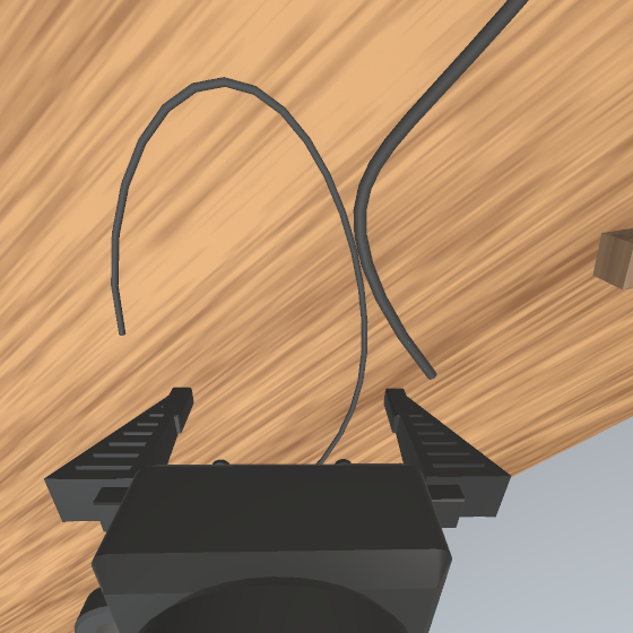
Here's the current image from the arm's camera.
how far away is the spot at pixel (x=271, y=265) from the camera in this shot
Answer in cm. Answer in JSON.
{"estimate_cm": 17.8}
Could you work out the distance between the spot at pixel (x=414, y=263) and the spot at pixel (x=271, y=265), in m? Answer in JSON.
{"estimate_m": 0.071}
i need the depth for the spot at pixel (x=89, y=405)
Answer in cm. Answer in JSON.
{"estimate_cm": 21.3}
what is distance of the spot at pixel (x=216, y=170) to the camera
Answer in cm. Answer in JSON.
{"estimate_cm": 15.8}
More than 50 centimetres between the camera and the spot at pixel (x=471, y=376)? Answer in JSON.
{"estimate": false}
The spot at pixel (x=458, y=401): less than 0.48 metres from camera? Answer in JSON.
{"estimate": true}
